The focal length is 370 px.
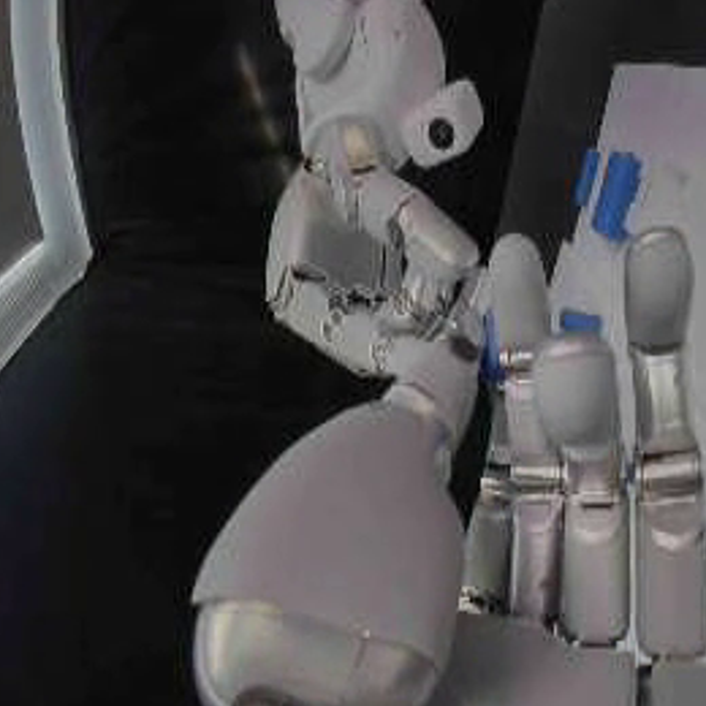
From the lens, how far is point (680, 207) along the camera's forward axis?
0.17m

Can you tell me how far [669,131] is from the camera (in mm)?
186

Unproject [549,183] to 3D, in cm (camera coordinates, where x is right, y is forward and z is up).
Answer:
(26.1, 44.1, 19.6)

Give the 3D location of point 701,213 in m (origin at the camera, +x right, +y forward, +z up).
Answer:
(0.212, 0.155, 0.079)

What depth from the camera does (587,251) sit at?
0.32 meters

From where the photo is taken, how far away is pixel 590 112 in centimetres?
31.9

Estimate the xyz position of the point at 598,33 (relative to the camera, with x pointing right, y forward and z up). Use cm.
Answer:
(25.5, 29.8, 30.3)

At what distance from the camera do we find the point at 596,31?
0.30 meters

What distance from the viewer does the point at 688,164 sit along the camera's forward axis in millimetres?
167

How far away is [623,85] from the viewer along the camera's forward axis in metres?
0.25

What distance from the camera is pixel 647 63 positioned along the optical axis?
21.2cm

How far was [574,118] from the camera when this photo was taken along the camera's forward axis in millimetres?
364
